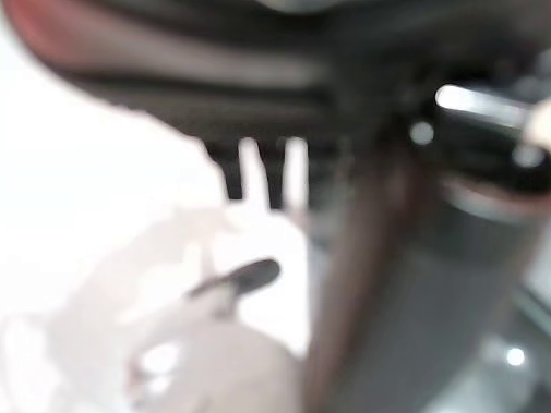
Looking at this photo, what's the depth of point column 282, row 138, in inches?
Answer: 2.7 in
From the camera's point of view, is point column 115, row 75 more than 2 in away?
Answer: Yes
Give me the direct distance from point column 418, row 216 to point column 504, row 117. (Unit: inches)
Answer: 1.0 in
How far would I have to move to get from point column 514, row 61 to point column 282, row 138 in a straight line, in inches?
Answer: 1.8 in
